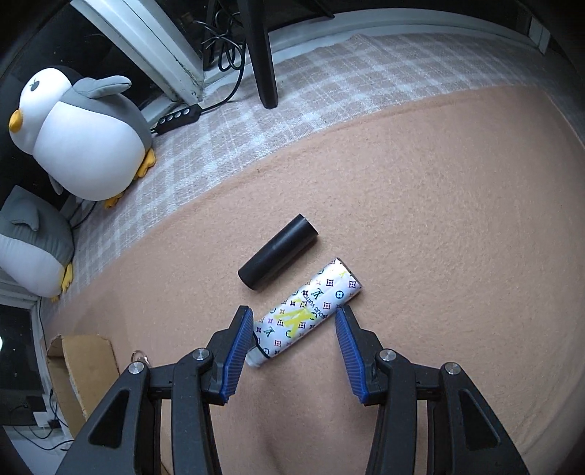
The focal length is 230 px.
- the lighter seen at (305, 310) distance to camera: 120 mm
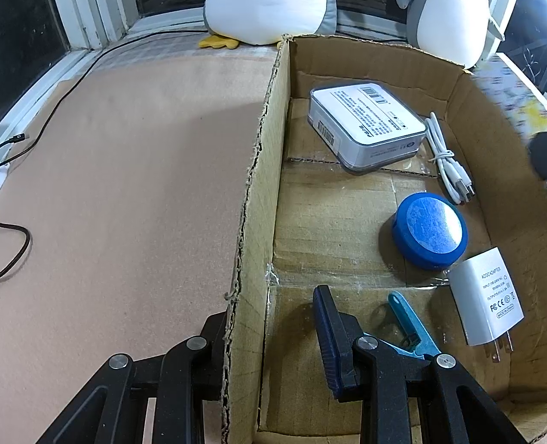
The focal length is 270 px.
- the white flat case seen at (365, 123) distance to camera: 156 mm
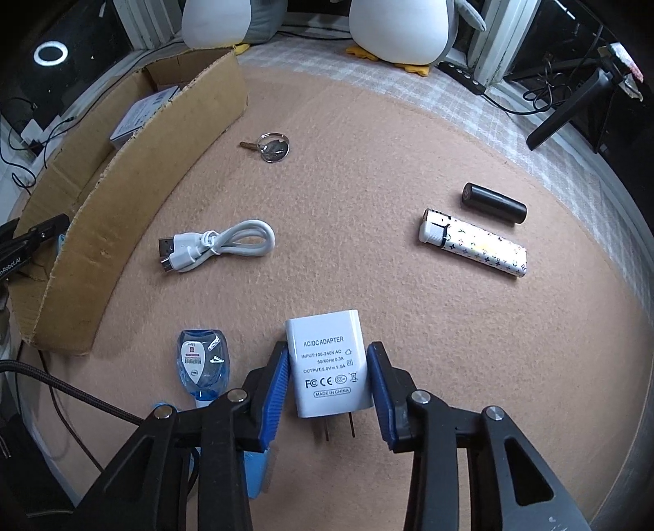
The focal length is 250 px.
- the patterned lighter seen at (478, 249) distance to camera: 135 mm
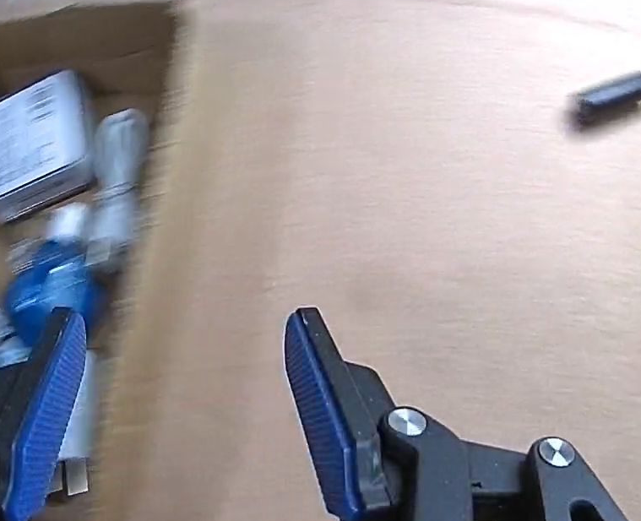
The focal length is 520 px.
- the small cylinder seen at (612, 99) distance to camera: 233 mm
